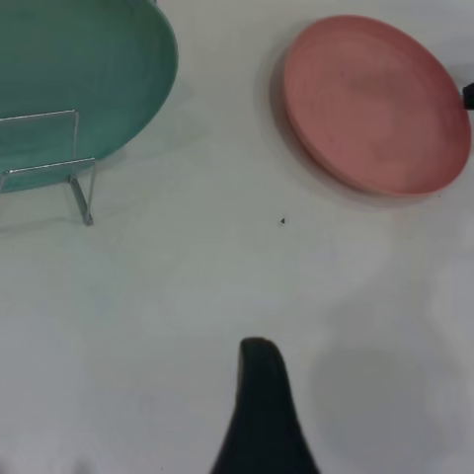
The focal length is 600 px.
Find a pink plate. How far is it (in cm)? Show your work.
Position in the image: (376, 111)
Opposite edges: (300, 34), (449, 183)
Size in pixels = √((449 − 300)² + (183 − 34)²) = 211 px
Actual size ≈ 19.9 cm
Depth = focal length × actual size / size in pixels = 600 × 19.9 / 211 = 56.6 cm
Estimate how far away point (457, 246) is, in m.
0.57
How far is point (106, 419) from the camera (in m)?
0.42
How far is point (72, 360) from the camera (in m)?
0.43
